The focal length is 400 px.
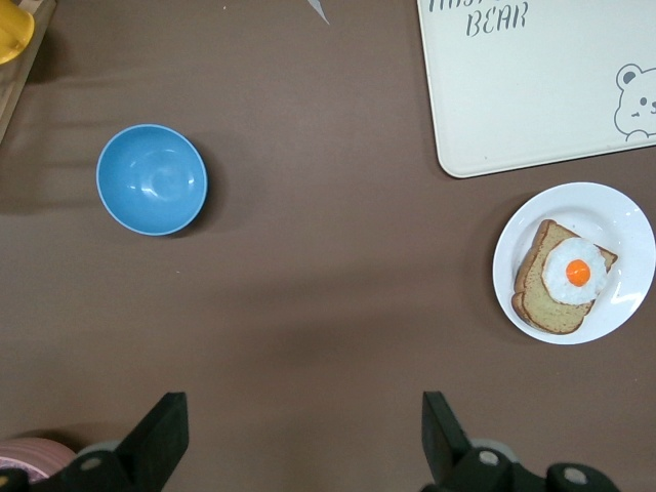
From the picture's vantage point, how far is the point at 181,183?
0.528 m

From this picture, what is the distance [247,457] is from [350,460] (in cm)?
15.5

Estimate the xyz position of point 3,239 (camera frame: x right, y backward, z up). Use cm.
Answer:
(-45.1, -54.2, 1.5)

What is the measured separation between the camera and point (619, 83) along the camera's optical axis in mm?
525

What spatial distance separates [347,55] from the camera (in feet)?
1.691

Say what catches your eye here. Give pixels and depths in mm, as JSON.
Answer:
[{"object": "blue bowl", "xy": [153, 180], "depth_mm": 527}]

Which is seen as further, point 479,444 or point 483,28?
point 479,444

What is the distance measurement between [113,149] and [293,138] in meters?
0.223

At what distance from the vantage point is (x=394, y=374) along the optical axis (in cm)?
58.0

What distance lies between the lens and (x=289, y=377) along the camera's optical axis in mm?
577

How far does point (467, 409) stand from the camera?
590mm

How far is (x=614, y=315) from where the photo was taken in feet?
1.801

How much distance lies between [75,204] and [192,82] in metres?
0.230

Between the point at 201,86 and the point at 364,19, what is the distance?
0.229 m

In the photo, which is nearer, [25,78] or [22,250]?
[25,78]

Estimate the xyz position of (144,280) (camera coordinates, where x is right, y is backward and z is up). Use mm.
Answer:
(-262, -553, -42)

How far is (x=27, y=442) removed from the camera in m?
0.548
